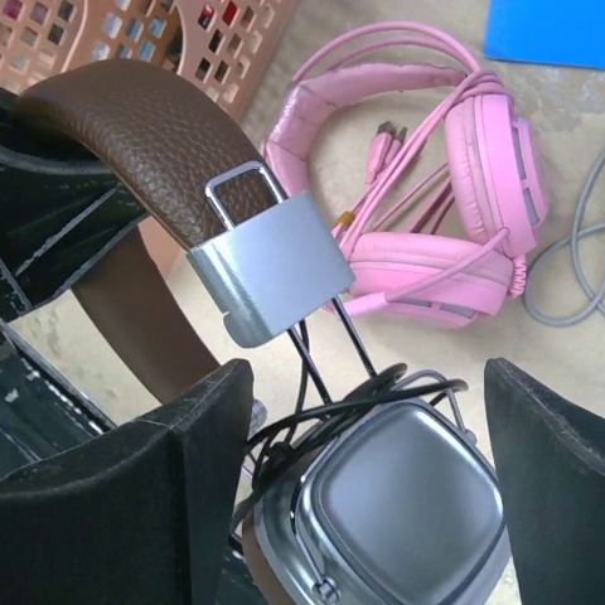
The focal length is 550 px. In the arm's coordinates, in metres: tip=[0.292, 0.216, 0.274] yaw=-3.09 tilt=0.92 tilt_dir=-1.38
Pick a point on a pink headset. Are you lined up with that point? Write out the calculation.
Pink headset: at (439, 277)
Spot straight below the gripper: (437, 336)
Error right in the picture ≈ 0.009 m
Error up in the picture ≈ 0.036 m
Picture right, in the arm's axes = (cos(yaw), sin(yaw)) = (cos(-3.09), sin(-3.09)) = (-0.999, -0.052)
Picture up, in the arm's axes = (-sin(yaw), cos(yaw)) = (0.052, -0.999)
Move = error right × picture right + error up × picture up = 0.009 × (-0.999, -0.052) + 0.036 × (0.052, -0.999) = (-0.007, -0.036) m
Goal = tip + move = (0.292, 0.216) + (-0.007, -0.036) = (0.285, 0.180) m
Length of the move = √((-0.007)² + (-0.036)²) = 0.037 m
Lined up (within 0.02 m)? 0.037 ≥ 0.02, so no
